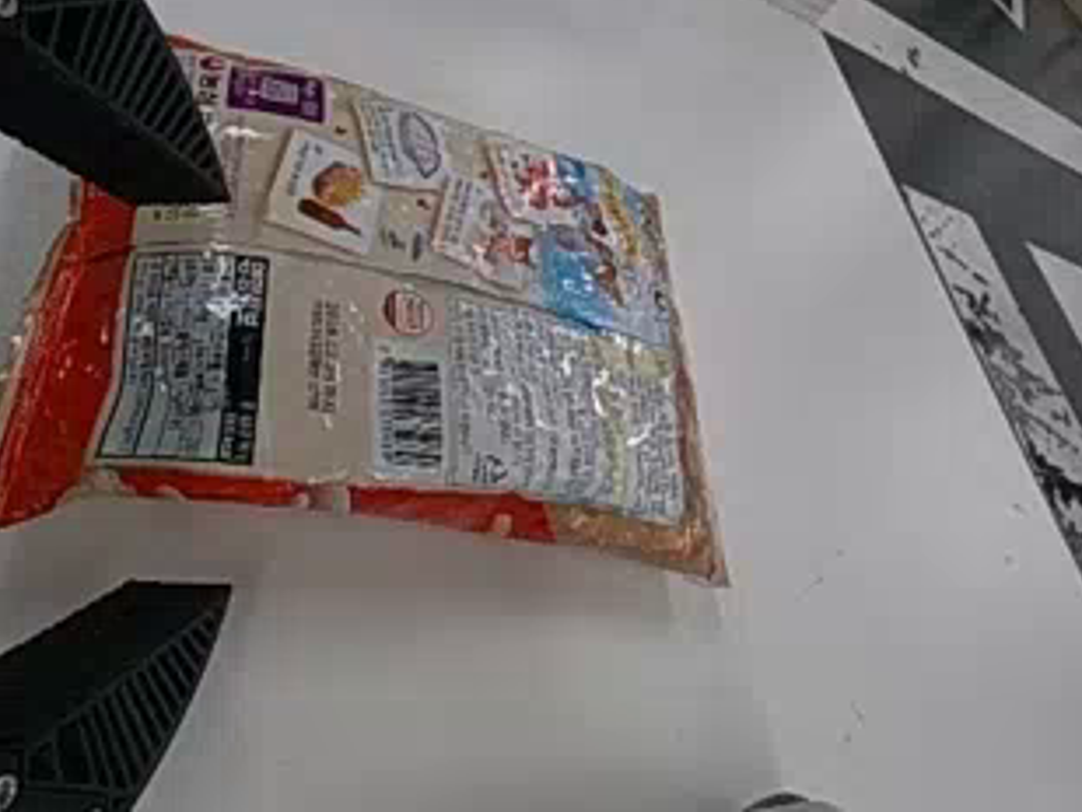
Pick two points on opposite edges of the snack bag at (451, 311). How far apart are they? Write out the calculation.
Actual span ≈ 20.2 cm
Edges: (40, 280), (676, 328)
Apparent span = √((676 − 40)² + (328 − 280)²) = 638 px
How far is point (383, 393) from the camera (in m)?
0.202
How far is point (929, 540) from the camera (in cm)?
36.5
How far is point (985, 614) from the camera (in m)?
0.357
